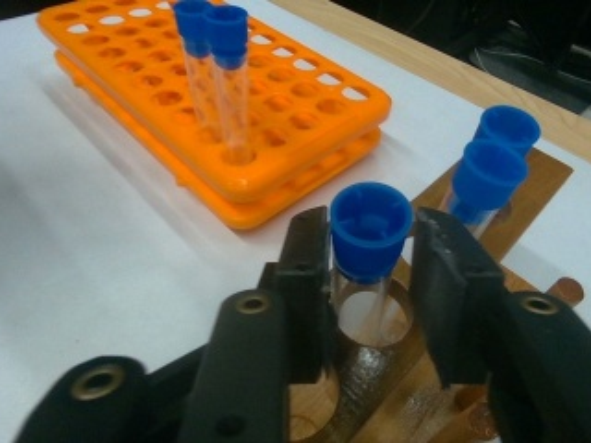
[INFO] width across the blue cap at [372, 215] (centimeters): 1.4
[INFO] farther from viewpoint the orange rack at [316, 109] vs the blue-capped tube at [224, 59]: orange rack
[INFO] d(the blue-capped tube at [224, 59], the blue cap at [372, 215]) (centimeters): 11.0
